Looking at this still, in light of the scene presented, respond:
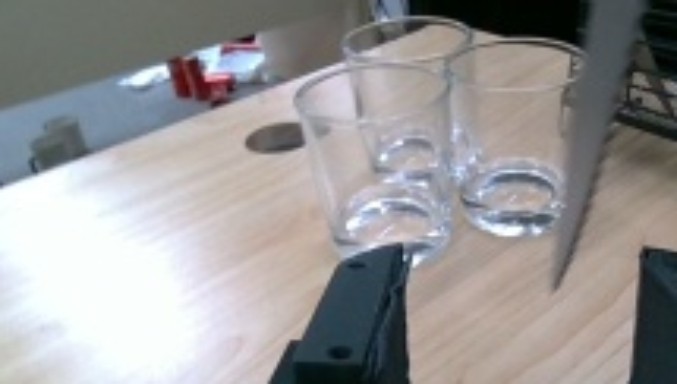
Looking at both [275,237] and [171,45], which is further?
[171,45]

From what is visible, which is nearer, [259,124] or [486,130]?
[486,130]

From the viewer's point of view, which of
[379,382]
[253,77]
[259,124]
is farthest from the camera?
[253,77]

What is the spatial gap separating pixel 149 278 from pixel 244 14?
61.14 inches

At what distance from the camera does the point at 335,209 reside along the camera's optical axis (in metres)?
0.340

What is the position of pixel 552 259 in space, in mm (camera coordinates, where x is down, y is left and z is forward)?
(34, -108, 332)

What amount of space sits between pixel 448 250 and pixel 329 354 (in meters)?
0.284

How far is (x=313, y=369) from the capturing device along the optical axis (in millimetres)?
73

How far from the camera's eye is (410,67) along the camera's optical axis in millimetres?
353

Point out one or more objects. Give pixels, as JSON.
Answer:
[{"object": "serrated blade", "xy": [606, 61]}]

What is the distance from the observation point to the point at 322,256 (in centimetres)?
36.6

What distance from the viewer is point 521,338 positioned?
288 millimetres

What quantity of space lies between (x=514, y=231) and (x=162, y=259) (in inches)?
7.43

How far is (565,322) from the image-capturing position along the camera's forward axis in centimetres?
29.1

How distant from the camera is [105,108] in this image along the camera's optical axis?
2.462m

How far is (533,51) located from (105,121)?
217.5 cm

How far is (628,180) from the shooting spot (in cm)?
38.5

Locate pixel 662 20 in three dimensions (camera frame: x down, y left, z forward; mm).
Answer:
(-100, -185, 377)
